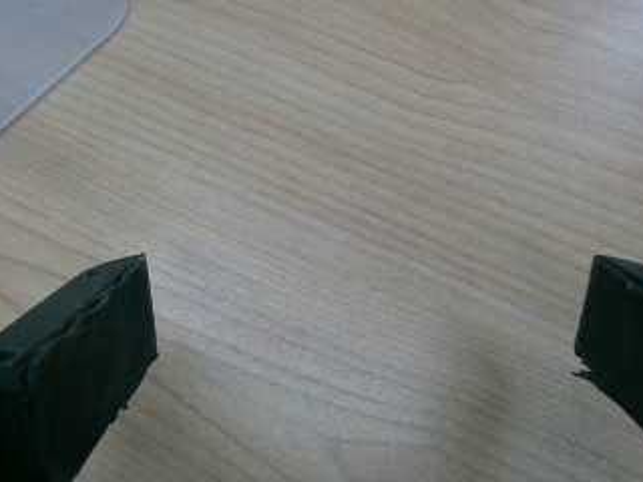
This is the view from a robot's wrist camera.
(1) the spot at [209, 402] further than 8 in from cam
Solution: No
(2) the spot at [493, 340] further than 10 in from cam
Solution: No
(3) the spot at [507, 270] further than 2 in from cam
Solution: Yes
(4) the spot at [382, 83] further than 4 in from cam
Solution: Yes
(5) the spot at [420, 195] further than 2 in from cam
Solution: Yes
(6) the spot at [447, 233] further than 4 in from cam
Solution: Yes
